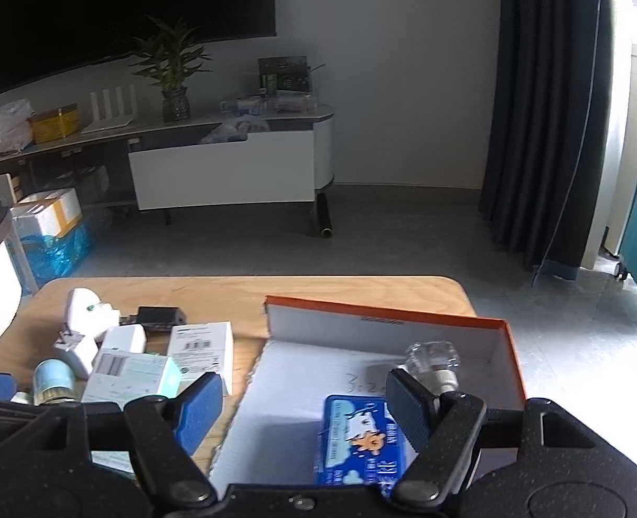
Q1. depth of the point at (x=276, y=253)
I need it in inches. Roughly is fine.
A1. Around 52 in.

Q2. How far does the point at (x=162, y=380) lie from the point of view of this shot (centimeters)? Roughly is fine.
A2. 27 cm.

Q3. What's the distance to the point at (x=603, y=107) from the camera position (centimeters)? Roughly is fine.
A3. Close to 86 cm.

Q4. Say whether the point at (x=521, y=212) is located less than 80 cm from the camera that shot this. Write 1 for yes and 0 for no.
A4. 0

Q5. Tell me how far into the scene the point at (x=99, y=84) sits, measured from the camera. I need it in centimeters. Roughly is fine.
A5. I'd estimate 135 cm.

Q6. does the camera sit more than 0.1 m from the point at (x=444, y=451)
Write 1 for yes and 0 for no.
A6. 0

